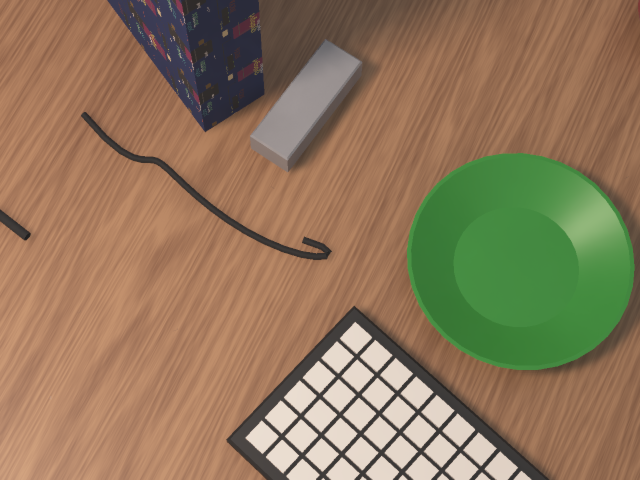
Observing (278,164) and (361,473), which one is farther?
(278,164)

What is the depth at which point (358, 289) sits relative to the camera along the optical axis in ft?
2.923

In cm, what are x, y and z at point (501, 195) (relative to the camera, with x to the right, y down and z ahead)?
(13.3, -3.3, 90.7)

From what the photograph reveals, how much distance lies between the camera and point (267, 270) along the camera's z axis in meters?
0.894

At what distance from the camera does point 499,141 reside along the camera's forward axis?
36.59 inches

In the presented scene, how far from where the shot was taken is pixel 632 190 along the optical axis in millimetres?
918

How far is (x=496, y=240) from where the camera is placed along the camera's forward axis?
90.0cm

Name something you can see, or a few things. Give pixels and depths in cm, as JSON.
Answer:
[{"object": "block", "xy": [306, 105], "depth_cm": 90.8}]

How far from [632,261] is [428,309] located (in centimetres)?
15.0

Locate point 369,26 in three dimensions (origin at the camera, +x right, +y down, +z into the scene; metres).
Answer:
(0.038, -0.166, 0.958)

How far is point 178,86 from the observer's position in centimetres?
91.2

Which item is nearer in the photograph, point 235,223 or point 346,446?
point 346,446

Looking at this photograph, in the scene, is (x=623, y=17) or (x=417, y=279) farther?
(x=623, y=17)

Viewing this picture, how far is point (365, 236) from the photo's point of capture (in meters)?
0.904

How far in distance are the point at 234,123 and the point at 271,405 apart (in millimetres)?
220

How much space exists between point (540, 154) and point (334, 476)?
0.947 feet

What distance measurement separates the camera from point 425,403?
2.792 feet

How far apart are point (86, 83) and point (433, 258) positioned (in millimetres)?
296
